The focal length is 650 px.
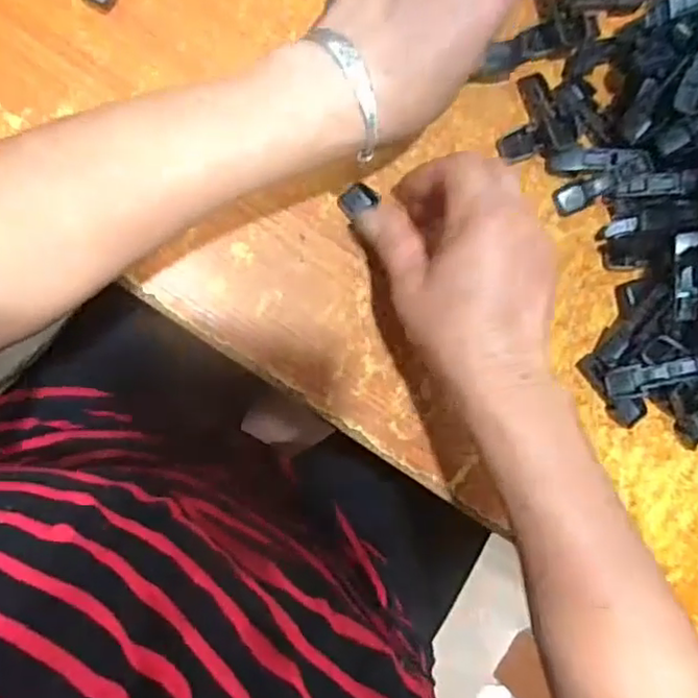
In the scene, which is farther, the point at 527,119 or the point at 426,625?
the point at 426,625

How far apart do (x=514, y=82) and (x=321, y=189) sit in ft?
0.446

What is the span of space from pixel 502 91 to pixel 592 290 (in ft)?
0.435

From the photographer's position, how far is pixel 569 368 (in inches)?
16.53

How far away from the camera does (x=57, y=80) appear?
351 mm

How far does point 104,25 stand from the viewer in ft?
1.181

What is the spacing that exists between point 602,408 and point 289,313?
0.202 m

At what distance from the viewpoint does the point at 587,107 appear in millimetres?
423

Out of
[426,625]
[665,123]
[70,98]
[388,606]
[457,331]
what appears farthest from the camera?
[426,625]

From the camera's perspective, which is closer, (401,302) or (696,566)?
(401,302)

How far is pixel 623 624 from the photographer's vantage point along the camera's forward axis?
0.285 metres

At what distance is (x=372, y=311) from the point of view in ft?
1.285

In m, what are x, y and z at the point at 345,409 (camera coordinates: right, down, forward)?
(-0.004, 0.036, 0.383)

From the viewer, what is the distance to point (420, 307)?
327 mm

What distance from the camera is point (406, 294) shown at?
13.08 inches

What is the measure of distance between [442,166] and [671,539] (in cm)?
27.6

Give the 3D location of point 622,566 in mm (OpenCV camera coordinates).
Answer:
(116, 95, 298)

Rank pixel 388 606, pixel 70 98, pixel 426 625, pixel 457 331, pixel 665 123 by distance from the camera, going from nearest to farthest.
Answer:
1. pixel 457 331
2. pixel 70 98
3. pixel 665 123
4. pixel 388 606
5. pixel 426 625

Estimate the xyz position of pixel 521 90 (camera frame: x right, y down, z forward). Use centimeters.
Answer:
(10.0, -15.5, 41.8)

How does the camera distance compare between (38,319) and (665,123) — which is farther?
(665,123)

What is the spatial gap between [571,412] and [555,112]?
0.635ft

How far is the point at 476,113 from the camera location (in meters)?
0.414

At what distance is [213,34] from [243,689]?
0.340 meters
